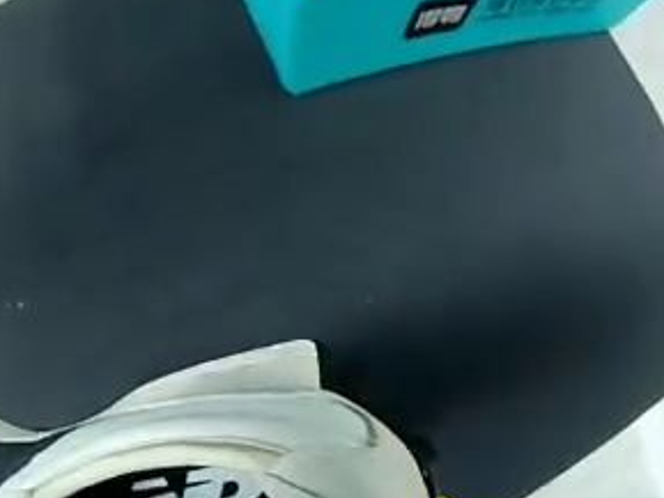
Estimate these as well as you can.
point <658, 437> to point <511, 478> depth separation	806 millimetres
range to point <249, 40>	426 millimetres
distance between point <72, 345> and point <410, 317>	284 millimetres
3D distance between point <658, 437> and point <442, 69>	1381 millimetres
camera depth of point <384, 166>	412 millimetres
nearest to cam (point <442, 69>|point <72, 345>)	point <72, 345>
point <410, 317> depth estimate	388 millimetres
